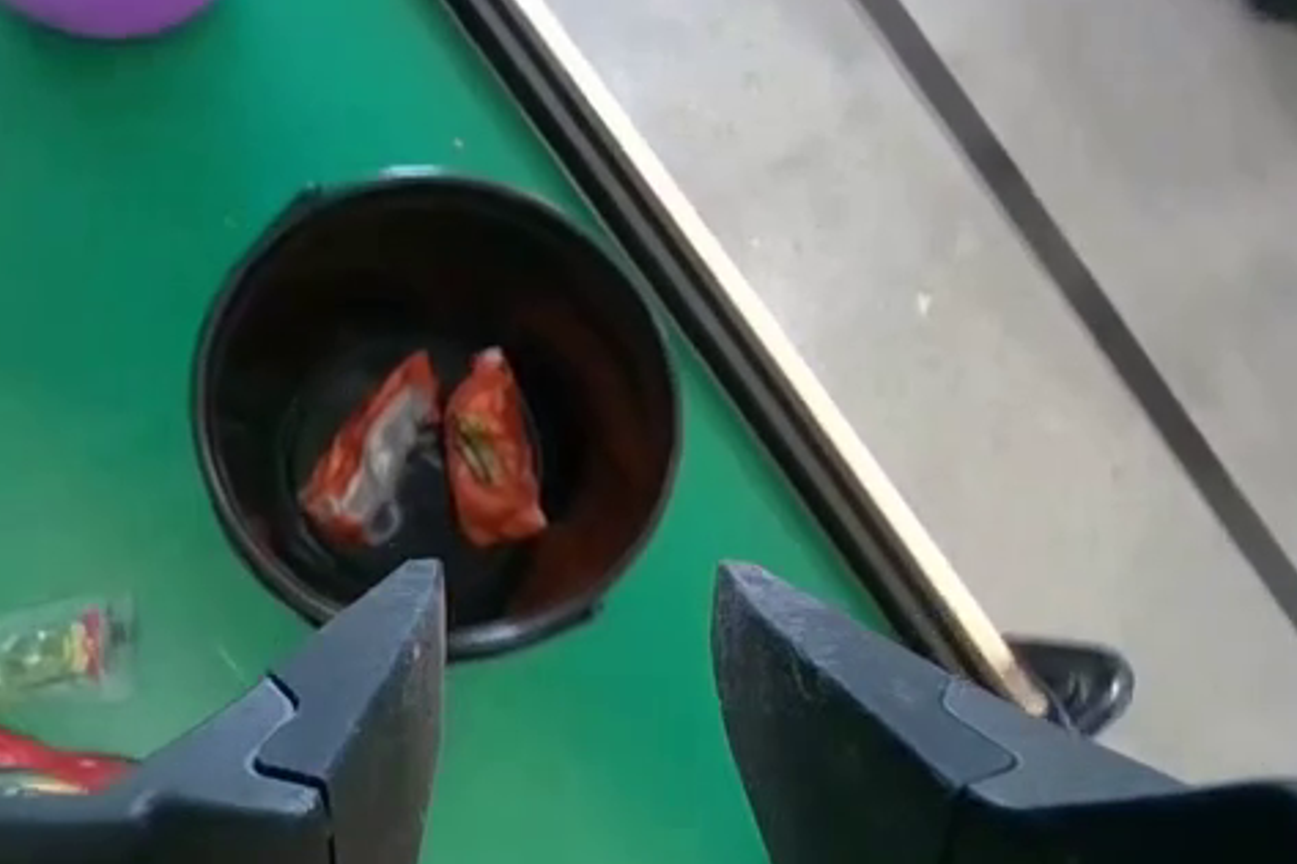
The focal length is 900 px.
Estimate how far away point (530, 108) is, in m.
0.415
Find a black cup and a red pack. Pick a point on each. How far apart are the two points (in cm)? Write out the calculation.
Black cup: pixel (407, 261), depth: about 32.1 cm
Red pack: pixel (494, 478), depth: about 36.3 cm
Difference in the image plane: about 8.4 cm
Depth difference = 36.3 - 32.1 = 4.2 cm
Straight-line distance = sqrt(difference in the image plane^2 + depth difference^2) = sqrt(8.4^2 + 4.2^2) = 9.4 cm
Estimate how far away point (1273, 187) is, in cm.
164.1
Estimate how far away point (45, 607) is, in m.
0.338
